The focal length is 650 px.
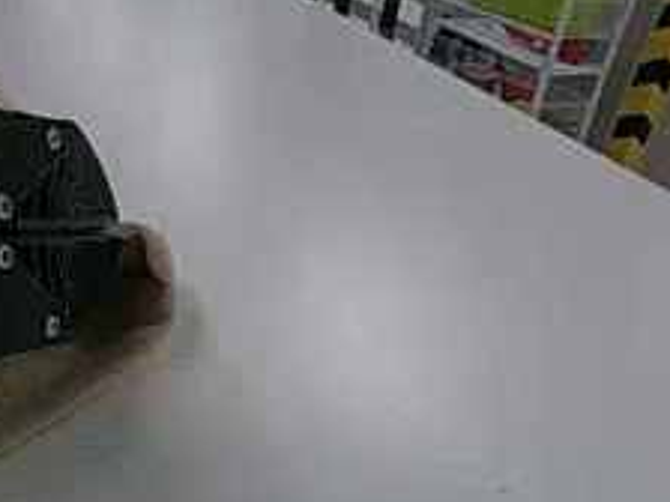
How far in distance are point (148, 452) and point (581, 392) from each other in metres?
0.15

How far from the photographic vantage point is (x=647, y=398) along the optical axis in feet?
0.81

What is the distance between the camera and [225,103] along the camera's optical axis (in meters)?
0.43

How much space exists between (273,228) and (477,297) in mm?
99

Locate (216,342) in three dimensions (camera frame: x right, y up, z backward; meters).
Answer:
(-0.043, -0.033, -0.236)

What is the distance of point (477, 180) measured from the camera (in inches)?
15.36

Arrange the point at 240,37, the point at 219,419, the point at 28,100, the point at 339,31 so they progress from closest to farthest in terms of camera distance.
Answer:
the point at 219,419, the point at 28,100, the point at 240,37, the point at 339,31

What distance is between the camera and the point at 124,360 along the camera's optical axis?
0.711 feet

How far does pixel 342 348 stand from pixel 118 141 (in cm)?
19.5

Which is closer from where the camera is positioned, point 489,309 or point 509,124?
point 489,309

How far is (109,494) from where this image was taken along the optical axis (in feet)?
0.59

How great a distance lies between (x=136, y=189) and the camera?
317 millimetres

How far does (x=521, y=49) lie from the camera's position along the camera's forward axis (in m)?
2.21

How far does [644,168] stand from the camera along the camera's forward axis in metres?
2.36

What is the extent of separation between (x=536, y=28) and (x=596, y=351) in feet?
5.19

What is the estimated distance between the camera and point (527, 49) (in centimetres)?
221.5

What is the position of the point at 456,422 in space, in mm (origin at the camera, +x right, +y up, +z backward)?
(41, -58, -222)

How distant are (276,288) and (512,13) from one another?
1651 mm

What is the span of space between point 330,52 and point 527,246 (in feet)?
1.03

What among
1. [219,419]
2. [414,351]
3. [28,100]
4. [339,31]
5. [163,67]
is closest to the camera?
[219,419]

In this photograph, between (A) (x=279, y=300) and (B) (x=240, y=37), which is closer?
(A) (x=279, y=300)

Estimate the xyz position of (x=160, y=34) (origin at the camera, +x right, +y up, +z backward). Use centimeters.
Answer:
(-14.7, 18.2, -53.7)

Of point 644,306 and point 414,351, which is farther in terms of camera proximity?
point 644,306
